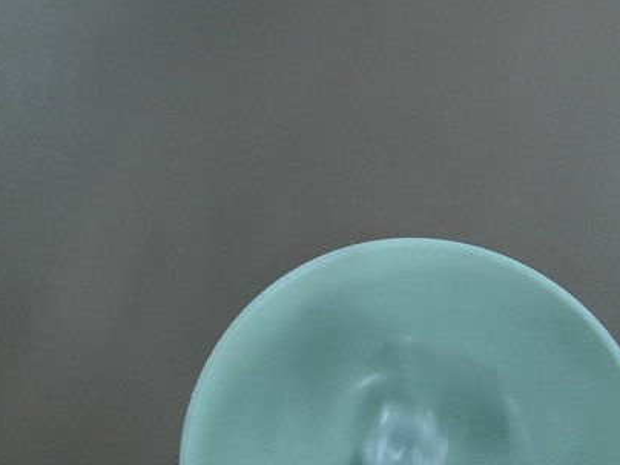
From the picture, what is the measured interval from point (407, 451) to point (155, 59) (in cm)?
23.1

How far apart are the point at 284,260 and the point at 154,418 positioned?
81 millimetres

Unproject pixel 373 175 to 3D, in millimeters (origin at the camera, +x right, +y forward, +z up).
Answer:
(28, 308, 24)

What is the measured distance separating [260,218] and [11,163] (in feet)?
0.42

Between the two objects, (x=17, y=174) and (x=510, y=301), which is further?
(x=17, y=174)

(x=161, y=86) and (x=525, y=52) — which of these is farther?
(x=161, y=86)

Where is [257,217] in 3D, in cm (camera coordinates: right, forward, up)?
(-2.3, 30.7, 0.7)

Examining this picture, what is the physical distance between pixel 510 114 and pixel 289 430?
0.561 feet

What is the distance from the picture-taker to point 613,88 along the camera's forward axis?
0.31 meters

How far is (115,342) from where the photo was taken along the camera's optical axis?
28.8 centimetres

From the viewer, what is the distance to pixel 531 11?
340mm

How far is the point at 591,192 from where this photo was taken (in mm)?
289

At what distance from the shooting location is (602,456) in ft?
0.69

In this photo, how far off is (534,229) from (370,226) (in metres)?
0.07

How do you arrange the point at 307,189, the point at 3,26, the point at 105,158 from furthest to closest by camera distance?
the point at 3,26 > the point at 105,158 > the point at 307,189

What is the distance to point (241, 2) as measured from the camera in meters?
0.37

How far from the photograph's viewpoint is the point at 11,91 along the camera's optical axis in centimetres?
36.5

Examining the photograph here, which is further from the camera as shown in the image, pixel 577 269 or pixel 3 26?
pixel 3 26

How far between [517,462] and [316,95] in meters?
0.19

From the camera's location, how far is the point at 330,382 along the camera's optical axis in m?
0.24

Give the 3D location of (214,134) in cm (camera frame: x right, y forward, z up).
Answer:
(-4.4, 33.2, 4.5)

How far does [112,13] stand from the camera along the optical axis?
38.1 cm

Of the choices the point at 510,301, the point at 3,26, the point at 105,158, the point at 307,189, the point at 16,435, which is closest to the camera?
the point at 510,301
